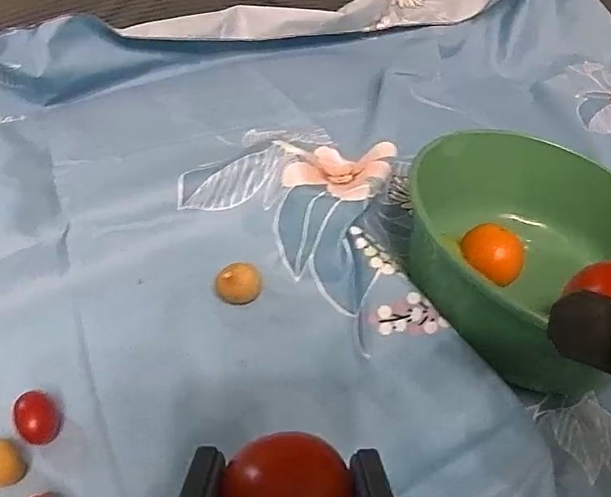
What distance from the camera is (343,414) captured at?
256mm

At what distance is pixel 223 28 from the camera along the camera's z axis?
570mm

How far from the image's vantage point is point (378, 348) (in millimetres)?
278

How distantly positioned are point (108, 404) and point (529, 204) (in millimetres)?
340

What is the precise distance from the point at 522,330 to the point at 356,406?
0.097 meters

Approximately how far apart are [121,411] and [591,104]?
2.345 ft

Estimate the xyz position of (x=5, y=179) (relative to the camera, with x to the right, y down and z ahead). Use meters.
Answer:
(-0.232, -0.063, 0.340)

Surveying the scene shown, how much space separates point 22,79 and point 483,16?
24.07 inches

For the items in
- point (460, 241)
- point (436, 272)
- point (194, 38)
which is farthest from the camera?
point (194, 38)

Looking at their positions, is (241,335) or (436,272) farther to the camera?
(241,335)

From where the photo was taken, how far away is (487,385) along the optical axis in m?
0.241

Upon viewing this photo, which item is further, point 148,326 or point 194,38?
point 194,38

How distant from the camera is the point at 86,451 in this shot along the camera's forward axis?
0.749 feet

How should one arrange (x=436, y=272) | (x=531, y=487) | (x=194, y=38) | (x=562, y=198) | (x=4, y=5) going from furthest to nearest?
(x=194, y=38) > (x=4, y=5) > (x=562, y=198) > (x=436, y=272) > (x=531, y=487)

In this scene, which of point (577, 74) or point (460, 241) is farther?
point (577, 74)

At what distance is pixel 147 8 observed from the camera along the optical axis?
0.532 meters

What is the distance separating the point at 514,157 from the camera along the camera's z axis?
1.198ft

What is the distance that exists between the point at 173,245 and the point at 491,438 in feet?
0.785

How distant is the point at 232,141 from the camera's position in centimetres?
44.2

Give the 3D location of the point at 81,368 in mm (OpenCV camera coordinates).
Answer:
(-131, 66, 265)

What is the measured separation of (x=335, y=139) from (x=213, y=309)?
0.218 metres

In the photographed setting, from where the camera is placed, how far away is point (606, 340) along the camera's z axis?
104 mm

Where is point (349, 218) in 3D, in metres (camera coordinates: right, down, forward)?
(0.029, -0.020, 0.327)
